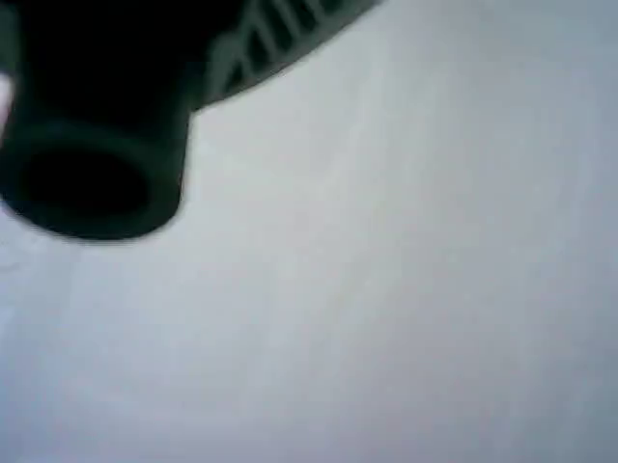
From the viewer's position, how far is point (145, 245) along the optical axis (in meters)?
0.27

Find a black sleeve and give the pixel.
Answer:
(93, 184)

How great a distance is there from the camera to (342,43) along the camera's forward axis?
25.3 centimetres

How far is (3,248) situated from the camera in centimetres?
26.8
